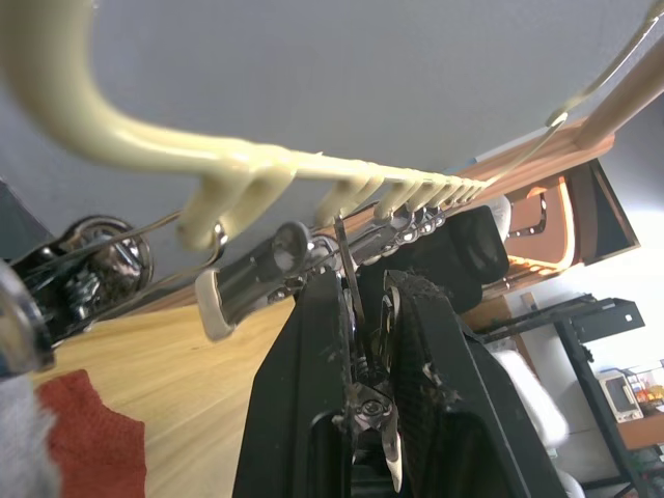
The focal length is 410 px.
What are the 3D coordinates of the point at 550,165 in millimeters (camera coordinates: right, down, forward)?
(241, -87, 431)

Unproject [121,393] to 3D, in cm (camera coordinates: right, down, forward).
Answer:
(-14.7, 10.7, 29.2)

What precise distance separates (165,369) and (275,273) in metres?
0.297

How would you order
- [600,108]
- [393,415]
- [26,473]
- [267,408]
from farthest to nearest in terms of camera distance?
[600,108]
[26,473]
[393,415]
[267,408]

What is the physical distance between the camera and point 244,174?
66 millimetres

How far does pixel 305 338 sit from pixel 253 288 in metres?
0.023

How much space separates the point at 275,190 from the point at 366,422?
0.177 ft

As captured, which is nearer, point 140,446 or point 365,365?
point 365,365

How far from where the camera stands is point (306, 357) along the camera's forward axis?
6.7 cm

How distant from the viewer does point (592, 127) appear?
1.299 feet

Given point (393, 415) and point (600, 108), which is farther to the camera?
point (600, 108)

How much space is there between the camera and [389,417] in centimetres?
8.9

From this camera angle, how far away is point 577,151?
42.0 centimetres

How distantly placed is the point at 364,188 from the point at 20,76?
7.1 centimetres

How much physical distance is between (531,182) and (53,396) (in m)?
0.471

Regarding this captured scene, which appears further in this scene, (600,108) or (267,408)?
(600,108)

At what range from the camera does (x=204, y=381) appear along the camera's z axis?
1.242 ft

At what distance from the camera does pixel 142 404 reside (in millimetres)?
305

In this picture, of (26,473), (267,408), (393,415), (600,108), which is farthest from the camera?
(600,108)

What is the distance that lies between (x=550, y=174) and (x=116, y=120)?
0.456 meters

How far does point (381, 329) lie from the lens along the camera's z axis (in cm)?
8.7

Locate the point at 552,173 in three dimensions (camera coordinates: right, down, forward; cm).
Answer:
(24.7, -7.9, 43.7)

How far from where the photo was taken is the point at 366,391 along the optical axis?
0.293 feet
